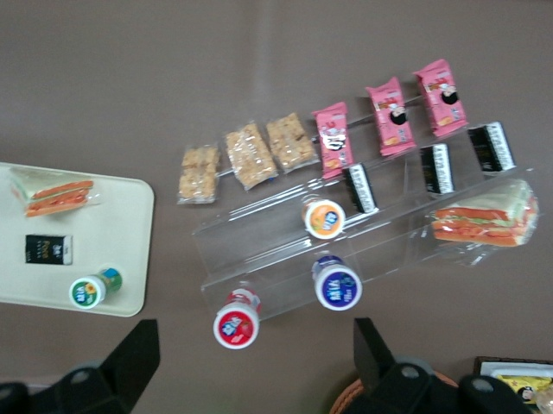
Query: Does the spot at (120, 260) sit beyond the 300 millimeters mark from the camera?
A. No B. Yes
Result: B. Yes
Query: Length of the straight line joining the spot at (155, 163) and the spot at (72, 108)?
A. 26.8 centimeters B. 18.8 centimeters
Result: B. 18.8 centimeters
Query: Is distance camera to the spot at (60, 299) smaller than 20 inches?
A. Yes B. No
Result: B. No
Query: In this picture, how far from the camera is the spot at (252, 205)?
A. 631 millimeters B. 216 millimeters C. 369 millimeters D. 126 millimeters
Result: A. 631 millimeters
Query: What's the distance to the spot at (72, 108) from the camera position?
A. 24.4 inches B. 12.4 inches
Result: A. 24.4 inches
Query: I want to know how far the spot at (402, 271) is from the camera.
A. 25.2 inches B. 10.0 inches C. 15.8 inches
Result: A. 25.2 inches
